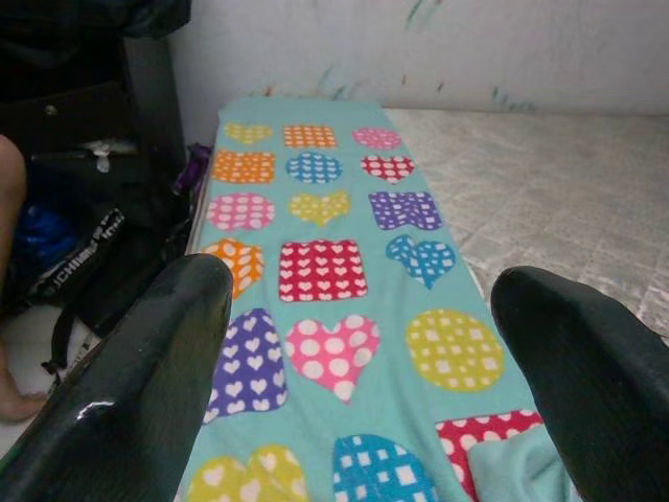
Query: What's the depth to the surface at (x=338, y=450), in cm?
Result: It's roughly 44.3 centimetres from the lens.
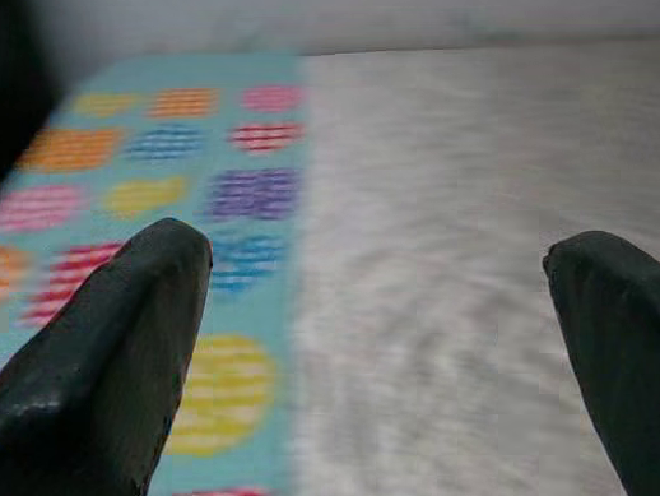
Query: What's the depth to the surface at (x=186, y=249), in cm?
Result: It's roughly 9.0 centimetres from the lens.
